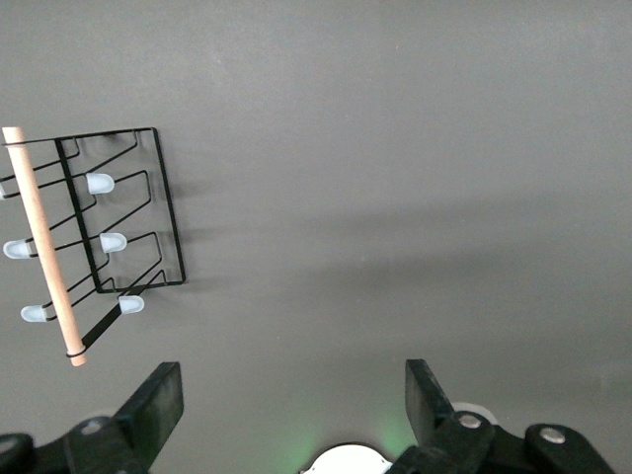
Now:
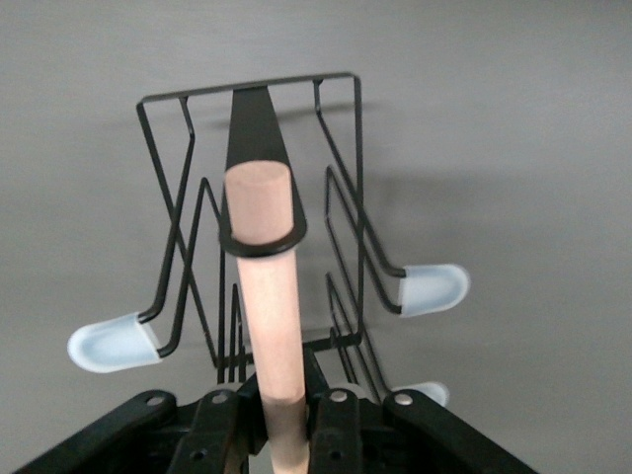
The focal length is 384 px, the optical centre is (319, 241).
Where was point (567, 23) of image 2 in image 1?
out of view
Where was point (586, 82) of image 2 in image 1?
[491, 22]
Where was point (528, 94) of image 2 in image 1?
[452, 35]
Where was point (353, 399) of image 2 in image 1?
on the gripper
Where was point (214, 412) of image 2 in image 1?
on the gripper
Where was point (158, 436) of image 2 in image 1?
on the gripper
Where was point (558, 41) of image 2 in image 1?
out of view
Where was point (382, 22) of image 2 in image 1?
out of view
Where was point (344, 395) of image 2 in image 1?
on the gripper
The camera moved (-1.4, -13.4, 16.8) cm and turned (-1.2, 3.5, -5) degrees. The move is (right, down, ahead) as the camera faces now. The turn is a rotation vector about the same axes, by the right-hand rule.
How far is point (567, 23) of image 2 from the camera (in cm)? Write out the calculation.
Match in image 1: out of view, so can't triangulate
Depth by eye ≈ 30.7 cm
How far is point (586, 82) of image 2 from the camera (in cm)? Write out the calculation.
Match in image 1: (491, 22)
Lens distortion: small
Without the rotation = (491, 22) rotated by (1.2, -3.5, 5) degrees = (484, 32)
Disparity in x = 484 − 586 = -102 px
Pixels from centre = 484 − 319 = 165 px
Depth = (focal length × move right − pixels from centre × move ahead) ÷ disparity = (384 × (-1.4) − 165 × 16.8) ÷ (-102) = (-537.6 − 2772) ÷ (-102) = -3309.6 ÷ (-102) = 32.4 cm
